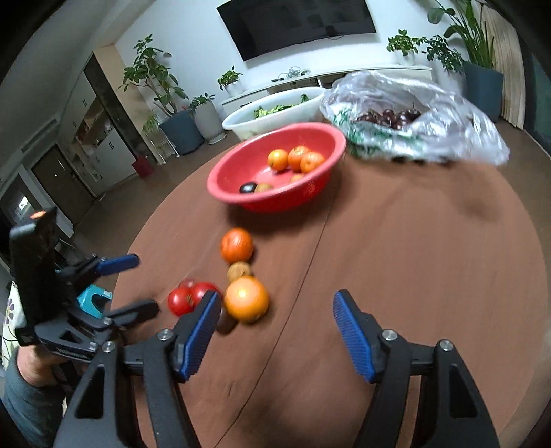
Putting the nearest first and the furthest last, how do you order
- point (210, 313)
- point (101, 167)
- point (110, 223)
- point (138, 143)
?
point (210, 313) → point (110, 223) → point (138, 143) → point (101, 167)

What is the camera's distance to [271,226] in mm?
254

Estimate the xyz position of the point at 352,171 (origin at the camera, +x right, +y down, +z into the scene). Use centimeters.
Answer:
(10.6, -9.5, 27.3)

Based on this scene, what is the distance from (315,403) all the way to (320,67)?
2302mm

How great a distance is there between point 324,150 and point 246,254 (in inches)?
7.32

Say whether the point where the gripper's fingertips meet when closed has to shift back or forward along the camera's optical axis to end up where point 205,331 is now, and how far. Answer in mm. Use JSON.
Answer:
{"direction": "back", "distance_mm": 49}

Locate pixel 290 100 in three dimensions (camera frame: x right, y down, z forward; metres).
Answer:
(0.034, -0.340, 0.440)

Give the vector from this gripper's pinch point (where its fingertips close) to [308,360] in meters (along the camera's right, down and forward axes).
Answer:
(0.023, 0.057, 0.012)

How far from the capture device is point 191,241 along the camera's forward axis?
0.958 ft

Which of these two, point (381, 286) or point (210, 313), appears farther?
point (381, 286)

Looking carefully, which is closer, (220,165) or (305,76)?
(220,165)

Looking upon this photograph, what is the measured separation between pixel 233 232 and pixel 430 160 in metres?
0.279

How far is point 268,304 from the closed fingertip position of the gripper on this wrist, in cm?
6.3

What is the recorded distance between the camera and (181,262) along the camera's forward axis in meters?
0.269

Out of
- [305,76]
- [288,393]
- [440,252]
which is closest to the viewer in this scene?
[288,393]

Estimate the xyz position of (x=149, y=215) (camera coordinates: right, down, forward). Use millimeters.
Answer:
(-1149, -206, 1653)

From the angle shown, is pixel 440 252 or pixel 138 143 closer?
pixel 440 252

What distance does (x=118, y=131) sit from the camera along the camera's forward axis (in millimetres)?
2289

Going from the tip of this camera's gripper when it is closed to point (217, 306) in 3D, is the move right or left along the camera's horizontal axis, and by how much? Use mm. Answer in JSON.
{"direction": "left", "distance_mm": 32}

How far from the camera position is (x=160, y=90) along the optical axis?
1776 mm

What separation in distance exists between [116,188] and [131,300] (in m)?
4.302

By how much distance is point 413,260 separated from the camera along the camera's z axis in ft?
0.529

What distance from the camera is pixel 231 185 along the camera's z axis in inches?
11.78

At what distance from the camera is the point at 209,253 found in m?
0.260

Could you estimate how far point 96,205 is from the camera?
11.034ft

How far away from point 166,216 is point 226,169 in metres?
0.176

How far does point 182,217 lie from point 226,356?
266 millimetres
